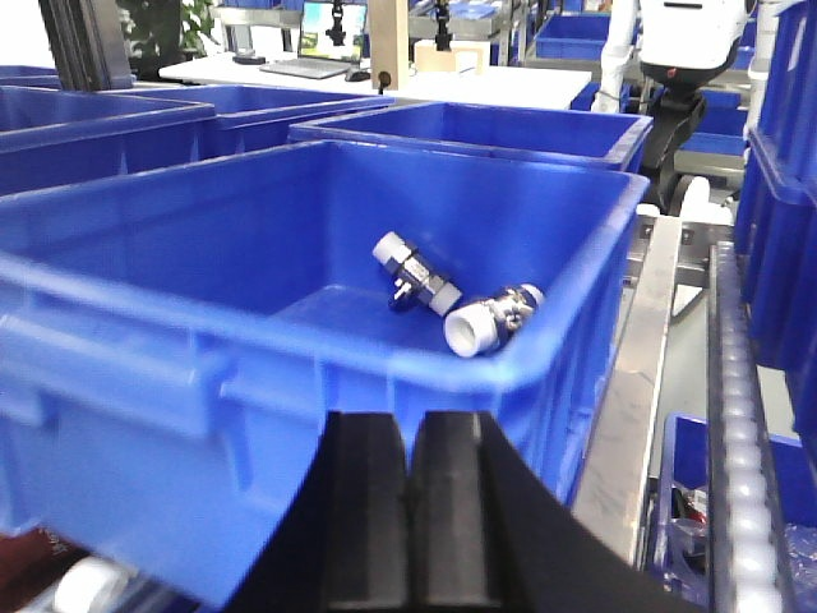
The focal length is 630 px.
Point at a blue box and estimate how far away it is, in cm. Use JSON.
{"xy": [531, 134], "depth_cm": 93.3}
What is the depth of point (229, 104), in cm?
101.2
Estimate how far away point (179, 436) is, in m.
0.252
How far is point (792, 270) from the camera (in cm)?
56.1
